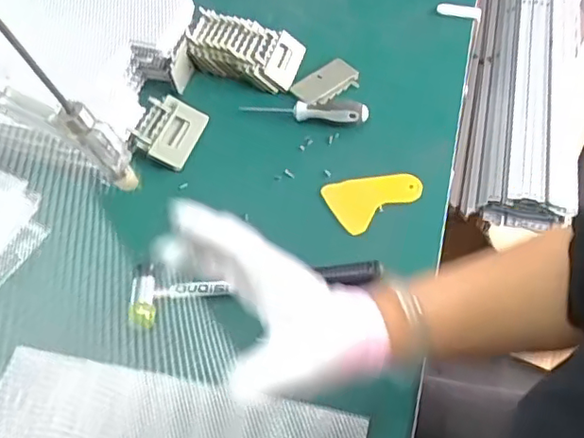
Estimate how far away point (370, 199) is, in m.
0.641
